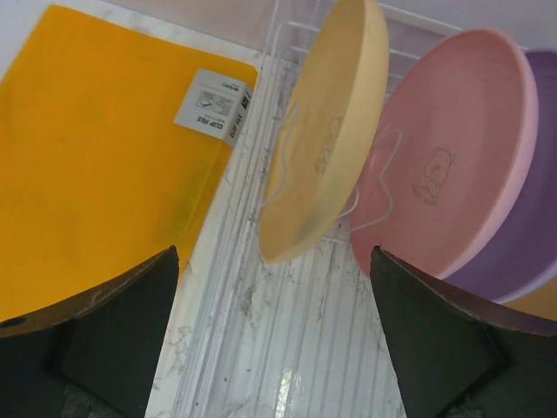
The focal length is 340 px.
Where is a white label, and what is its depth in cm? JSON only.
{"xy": [215, 104], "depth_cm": 35.0}
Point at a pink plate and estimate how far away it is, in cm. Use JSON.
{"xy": [463, 109], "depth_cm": 23.8}
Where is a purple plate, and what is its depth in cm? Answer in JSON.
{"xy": [517, 261], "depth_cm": 22.3}
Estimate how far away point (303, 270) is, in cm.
34.3
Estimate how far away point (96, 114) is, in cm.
34.6
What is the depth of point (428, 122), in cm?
27.4
